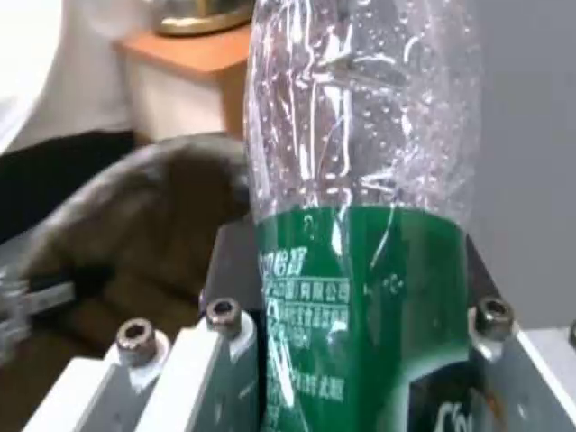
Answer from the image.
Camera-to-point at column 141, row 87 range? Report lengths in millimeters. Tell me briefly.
902 millimeters.
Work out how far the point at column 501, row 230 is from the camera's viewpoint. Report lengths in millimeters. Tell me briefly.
740 millimeters or so.
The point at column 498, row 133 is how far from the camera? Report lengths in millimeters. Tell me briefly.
Roughly 695 millimeters.
